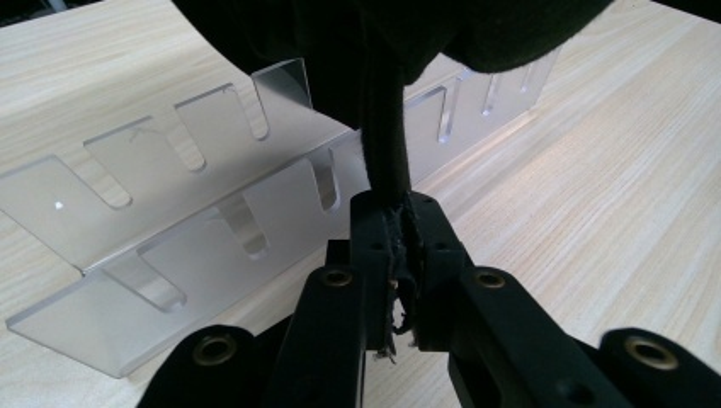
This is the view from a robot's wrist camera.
**At what distance from the camera does point column 692, row 347 appear? Answer in a sentence.**
It's about 173mm away.

**What is the distance between point column 17, row 332 and point column 692, row 347, measured point to point? Tell me briefly.**
Close to 266mm.

**Could you estimate how far point column 400, row 291 is from the camera? Tell me briefly.**
Looks like 90mm.

**Guess how far point column 131, row 349 is from the lens. Answer in a sentence.**
That's 147mm.

**Can you tell how much farther the camera is from point column 703, row 138 than from point column 99, row 291? Tell me briefly.**
Estimated 146mm.

